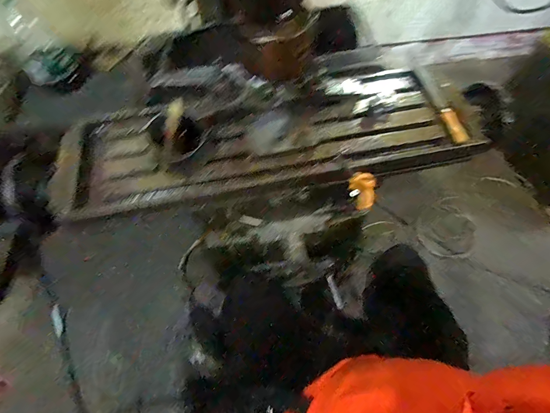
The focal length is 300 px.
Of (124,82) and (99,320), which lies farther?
(124,82)

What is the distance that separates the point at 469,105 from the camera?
627mm

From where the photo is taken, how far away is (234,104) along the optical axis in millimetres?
576

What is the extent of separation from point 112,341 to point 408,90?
2.673 ft

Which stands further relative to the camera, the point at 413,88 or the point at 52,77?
the point at 52,77

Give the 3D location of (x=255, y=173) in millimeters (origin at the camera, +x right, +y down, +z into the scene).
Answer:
(-36, -63, 554)

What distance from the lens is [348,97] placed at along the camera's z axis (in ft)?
1.952

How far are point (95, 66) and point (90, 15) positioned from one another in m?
0.207

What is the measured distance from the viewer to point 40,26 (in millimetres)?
1234

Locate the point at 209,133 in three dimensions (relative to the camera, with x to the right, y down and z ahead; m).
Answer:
(-0.127, -0.141, 0.575)

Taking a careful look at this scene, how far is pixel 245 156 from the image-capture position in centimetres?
59.8

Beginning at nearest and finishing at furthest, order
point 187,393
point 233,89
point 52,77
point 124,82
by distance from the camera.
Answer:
point 233,89
point 187,393
point 52,77
point 124,82

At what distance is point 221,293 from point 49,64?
130.6 cm

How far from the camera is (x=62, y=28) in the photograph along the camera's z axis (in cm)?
128.1

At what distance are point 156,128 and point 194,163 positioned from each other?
89 millimetres

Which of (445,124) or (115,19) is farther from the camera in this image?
(115,19)

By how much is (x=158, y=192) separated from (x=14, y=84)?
4.021 ft

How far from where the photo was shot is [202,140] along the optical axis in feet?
1.877

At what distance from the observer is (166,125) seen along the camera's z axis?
53.9 centimetres

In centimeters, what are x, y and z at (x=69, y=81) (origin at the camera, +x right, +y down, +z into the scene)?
(-93.6, -57.3, 135.5)

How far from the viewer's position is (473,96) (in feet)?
2.059

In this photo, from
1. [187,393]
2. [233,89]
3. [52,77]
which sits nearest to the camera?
[233,89]

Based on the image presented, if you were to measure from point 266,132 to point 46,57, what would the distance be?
1.289 meters
